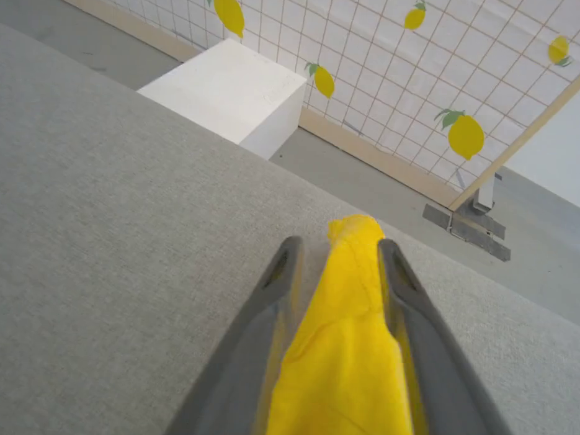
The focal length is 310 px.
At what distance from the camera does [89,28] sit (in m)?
0.898

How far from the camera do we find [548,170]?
69.8 centimetres

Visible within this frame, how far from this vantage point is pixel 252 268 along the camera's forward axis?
0.667ft

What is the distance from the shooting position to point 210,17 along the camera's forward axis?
71.4 centimetres

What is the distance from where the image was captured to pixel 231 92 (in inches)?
24.81

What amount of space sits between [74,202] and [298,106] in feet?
1.998

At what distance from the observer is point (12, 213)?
19.8 cm

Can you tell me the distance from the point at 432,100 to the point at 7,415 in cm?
67.6

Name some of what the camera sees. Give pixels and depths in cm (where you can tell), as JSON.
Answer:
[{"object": "shirt", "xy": [340, 355]}, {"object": "white box", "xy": [229, 89], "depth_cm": 63.6}]

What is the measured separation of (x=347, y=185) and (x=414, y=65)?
30.2 centimetres

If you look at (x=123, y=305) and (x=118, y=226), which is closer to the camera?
(x=123, y=305)

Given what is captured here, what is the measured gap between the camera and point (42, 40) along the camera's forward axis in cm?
84.5

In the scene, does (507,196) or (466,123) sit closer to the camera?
(466,123)

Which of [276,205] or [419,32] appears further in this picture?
[419,32]

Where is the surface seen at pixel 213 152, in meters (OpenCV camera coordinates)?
(-0.062, -0.054, 0.261)

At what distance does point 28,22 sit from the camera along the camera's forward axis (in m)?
0.881

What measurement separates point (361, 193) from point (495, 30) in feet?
1.353

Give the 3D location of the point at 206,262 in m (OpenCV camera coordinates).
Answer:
(-0.052, 0.029, 0.200)
